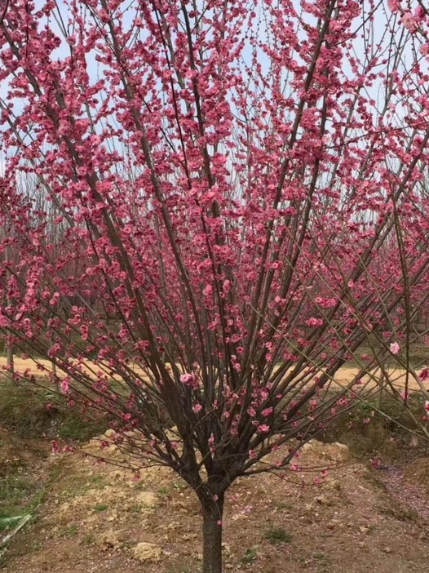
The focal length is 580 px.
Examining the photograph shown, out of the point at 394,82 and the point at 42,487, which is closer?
the point at 394,82

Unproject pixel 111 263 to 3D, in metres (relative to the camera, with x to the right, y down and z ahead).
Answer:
(-0.56, -0.12, 3.21)

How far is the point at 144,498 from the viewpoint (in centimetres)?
706

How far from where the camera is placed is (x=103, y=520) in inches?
260

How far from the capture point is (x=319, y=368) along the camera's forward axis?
3.33m

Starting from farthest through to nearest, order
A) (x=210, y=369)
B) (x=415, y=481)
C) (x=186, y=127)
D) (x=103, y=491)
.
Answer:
(x=415, y=481)
(x=103, y=491)
(x=210, y=369)
(x=186, y=127)

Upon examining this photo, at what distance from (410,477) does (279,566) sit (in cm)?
424

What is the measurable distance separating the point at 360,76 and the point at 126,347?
2.12 metres

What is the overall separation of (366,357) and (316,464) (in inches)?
174

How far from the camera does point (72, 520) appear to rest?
6661mm

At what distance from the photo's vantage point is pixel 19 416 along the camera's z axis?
34.8 feet

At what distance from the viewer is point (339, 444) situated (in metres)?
9.58

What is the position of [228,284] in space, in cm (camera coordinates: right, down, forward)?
(8, -1, 314)

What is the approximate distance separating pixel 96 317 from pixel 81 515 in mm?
4104

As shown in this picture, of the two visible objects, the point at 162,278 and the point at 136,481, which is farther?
the point at 136,481

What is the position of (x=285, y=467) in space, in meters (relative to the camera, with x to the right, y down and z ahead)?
(0.48, 1.21, 3.81)

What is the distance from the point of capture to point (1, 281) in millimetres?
3565

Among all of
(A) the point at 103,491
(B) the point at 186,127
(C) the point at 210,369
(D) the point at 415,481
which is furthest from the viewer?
(D) the point at 415,481

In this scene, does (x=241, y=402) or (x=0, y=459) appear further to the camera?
(x=0, y=459)

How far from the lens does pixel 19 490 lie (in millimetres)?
7894

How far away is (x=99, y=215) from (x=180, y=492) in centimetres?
533

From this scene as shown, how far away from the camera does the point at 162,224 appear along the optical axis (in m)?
4.14

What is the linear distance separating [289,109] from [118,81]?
0.91 m
